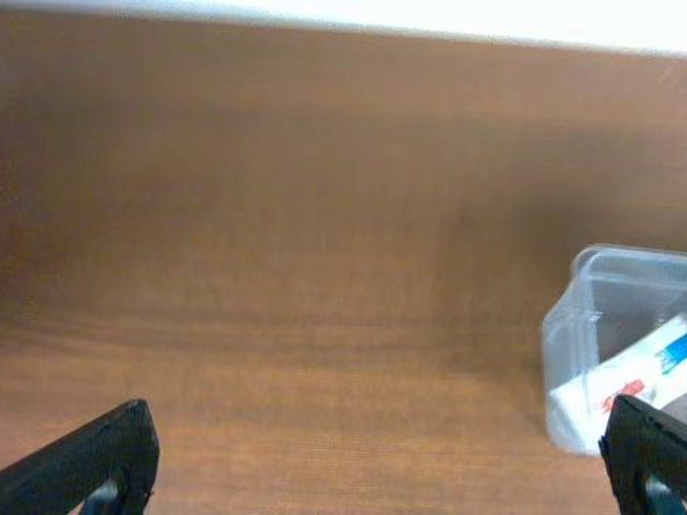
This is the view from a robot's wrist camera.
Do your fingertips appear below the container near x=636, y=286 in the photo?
Yes.

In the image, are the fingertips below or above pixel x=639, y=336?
Below.

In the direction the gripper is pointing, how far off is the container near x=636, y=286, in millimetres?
Approximately 224 mm.

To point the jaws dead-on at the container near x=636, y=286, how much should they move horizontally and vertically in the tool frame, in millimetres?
Right by 183 mm, down by 95 mm.

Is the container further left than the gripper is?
No.

